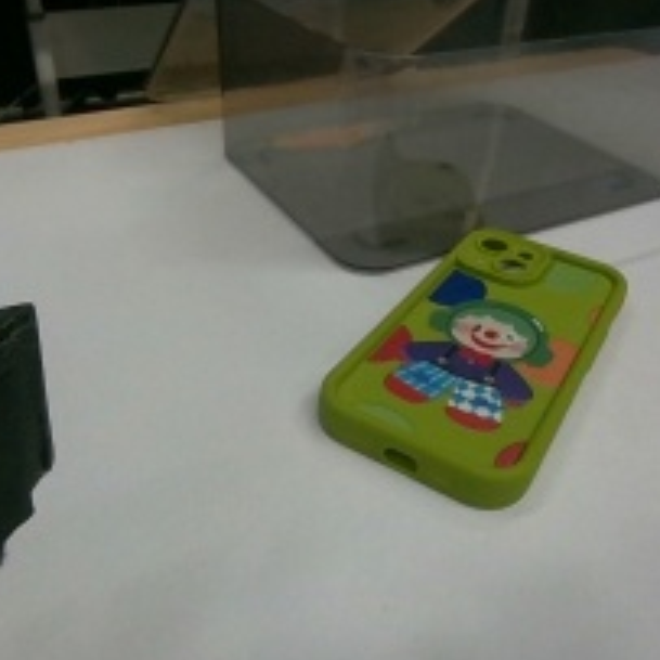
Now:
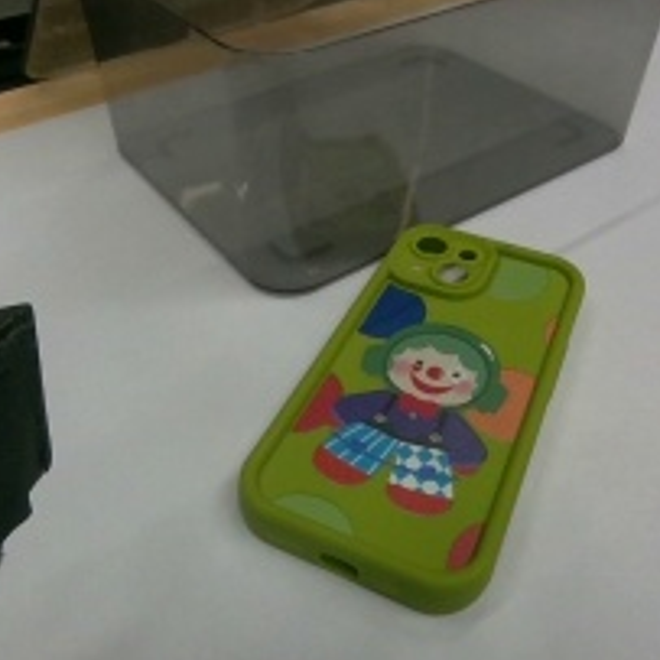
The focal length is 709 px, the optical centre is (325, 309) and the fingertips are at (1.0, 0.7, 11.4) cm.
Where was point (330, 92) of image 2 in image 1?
[415, 126]
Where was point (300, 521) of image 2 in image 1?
[370, 420]
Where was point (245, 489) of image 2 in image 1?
[325, 395]
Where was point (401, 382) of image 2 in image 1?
[462, 337]
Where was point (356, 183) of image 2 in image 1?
[433, 195]
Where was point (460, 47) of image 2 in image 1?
[527, 107]
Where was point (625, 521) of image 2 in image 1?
[650, 465]
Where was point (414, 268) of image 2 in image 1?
[478, 260]
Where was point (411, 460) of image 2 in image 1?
[467, 392]
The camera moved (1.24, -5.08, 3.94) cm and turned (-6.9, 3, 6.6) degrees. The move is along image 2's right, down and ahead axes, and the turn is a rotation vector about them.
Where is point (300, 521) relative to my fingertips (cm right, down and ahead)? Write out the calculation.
Match in image 1: (370, 420)
Lens distortion: small
Without the rotation = (370, 420) rotated by (6.9, -3, -6.6) degrees = (340, 330)
Parallax in y = 330 - 521 = -191 px
Pixels from centre = 330 - 309 = 21 px
Depth = (focal length * move down - pixels from centre * move ahead) / parallax = (709 * (-5.08) - 21 * 3.94) / (-191) = (-3601.72 - 82.74) / (-191) = -3684.46 / (-191) = 19.3 cm
Right of the camera = (x - centre x) * depth / focal length = (300 - 325) * 19.3 / 709 = -0.7 cm
Down from the camera = (y - centre y) * depth / focal length = (521 - 309) * 19.3 / 709 = 5.8 cm
Offset = (right, down, depth) - fingertips = (-0.7, 5.8, 19.3) - (1.0, 0.7, 11.4) = (-1.7, 5.1, 7.9) cm
Would the fingertips close on that exact spot? no
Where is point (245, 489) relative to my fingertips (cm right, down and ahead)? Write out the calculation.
Match in image 1: (325, 395)
Lens distortion: small
Without the rotation = (325, 395) rotated by (6.9, -3, -6.6) degrees = (293, 311)
Parallax in y = 311 - 489 = -178 px
Pixels from centre = 311 - 309 = 2 px
Depth = (focal length * move down - pixels from centre * move ahead) / parallax = (709 * (-5.08) - 2 * 3.94) / (-178) = (-3601.72 - 7.88) / (-178) = -3609.6 / (-178) = 20.3 cm
Right of the camera = (x - centre x) * depth / focal length = (245 - 325) * 20.3 / 709 = -2.3 cm
Down from the camera = (y - centre y) * depth / focal length = (489 - 309) * 20.3 / 709 = 5.2 cm
Offset = (right, down, depth) - fingertips = (-2.3, 5.2, 20.3) - (1.0, 0.7, 11.4) = (-3.3, 4.5, 8.9) cm
Would the fingertips close on that exact spot? no
